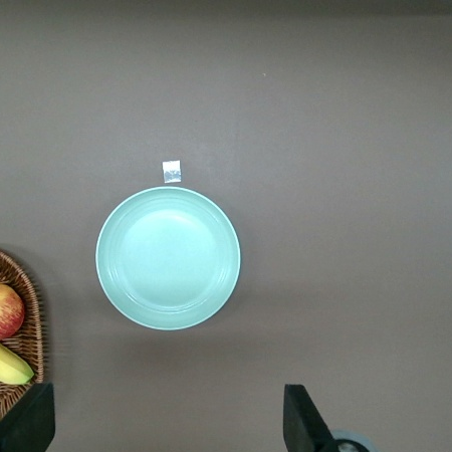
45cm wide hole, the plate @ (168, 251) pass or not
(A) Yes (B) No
A
